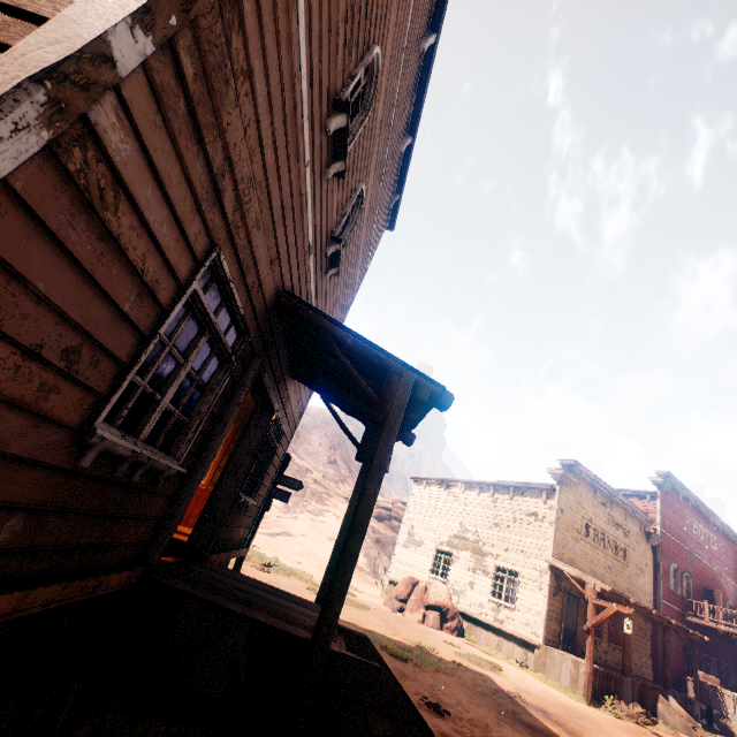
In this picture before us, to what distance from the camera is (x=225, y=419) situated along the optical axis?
13.2ft

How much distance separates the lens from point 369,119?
5.57m

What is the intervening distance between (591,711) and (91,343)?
52.4 feet

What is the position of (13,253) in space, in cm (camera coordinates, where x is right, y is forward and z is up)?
(-136, 141, 44)

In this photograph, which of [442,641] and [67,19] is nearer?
[67,19]

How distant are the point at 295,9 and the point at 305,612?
5.53m

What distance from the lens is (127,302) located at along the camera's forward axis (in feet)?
6.79

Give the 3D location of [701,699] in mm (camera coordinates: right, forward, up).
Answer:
(17019, 18812, -16902)

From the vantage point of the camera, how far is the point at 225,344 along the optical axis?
3391 mm

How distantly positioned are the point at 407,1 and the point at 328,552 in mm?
29100

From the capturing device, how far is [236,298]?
3.30 m

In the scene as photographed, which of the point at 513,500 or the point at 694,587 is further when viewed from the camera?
the point at 694,587

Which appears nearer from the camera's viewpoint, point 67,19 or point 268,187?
point 67,19

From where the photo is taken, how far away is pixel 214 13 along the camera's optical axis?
6.36 feet

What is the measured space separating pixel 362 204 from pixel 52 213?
6105 millimetres

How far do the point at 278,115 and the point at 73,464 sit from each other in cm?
287

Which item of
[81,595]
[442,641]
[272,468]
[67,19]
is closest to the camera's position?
[67,19]

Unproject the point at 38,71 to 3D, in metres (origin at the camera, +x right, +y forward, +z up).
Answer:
(-1.14, 1.28, 1.03)

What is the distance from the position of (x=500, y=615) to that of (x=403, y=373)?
1730 cm

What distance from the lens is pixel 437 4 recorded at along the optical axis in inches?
278

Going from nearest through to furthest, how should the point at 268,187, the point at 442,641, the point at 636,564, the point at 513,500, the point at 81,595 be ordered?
the point at 81,595 < the point at 268,187 < the point at 442,641 < the point at 513,500 < the point at 636,564

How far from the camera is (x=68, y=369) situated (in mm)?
1839

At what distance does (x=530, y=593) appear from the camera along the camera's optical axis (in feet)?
52.1
